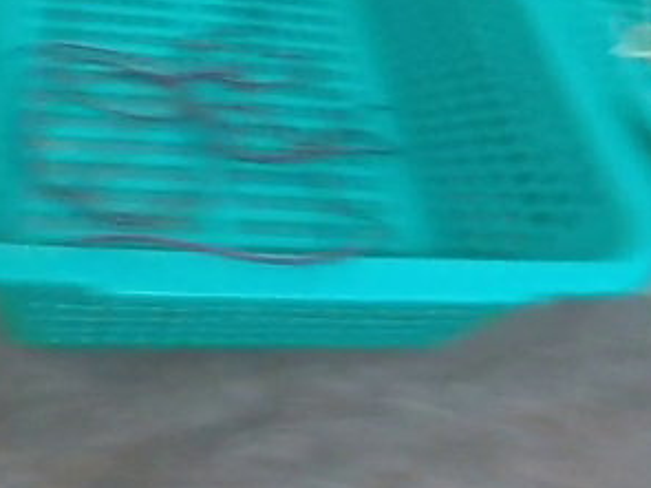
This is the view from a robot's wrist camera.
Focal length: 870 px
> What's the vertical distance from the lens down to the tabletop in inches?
Around 12.0 inches
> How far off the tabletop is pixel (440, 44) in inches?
Around 2.0 inches
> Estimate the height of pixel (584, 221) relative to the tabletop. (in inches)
Around 3.3 inches
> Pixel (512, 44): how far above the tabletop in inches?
Around 3.4 inches
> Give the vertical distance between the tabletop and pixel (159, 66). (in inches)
Around 0.0 inches
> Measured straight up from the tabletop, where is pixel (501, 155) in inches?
Around 2.4 inches
